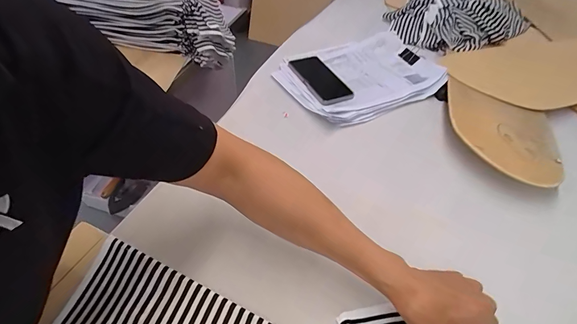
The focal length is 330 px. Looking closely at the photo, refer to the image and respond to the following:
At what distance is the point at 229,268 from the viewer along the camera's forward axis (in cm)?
42.6

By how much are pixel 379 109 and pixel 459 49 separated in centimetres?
31.3

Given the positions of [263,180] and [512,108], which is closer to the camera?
[263,180]

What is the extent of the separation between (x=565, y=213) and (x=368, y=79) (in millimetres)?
414

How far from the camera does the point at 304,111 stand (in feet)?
2.15

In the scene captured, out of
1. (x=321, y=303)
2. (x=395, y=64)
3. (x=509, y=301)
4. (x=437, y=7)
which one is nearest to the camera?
(x=321, y=303)

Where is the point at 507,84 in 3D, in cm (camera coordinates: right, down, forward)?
(54.9, -19.5, 82.9)

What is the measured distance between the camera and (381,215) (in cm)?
64.3

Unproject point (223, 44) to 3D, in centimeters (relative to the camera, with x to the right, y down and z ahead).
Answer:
(-18.6, -33.7, 94.4)

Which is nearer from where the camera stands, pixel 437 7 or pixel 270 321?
pixel 270 321

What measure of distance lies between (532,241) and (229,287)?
463 mm

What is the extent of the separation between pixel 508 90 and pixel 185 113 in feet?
2.80

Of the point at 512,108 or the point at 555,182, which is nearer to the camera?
the point at 555,182

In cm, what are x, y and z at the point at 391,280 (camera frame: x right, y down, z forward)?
(11.0, 12.6, 35.1)

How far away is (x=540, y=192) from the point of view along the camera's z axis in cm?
51.3

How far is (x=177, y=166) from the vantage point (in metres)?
0.32

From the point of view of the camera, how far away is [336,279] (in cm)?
43.7

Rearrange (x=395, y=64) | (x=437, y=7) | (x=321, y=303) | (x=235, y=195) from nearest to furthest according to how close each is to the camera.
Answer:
(x=235, y=195), (x=321, y=303), (x=395, y=64), (x=437, y=7)

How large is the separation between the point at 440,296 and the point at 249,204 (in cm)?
22.7

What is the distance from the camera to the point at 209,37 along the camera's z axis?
35.71 inches

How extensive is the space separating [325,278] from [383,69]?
500mm

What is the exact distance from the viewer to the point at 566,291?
0.54m

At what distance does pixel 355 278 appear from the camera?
43.9cm
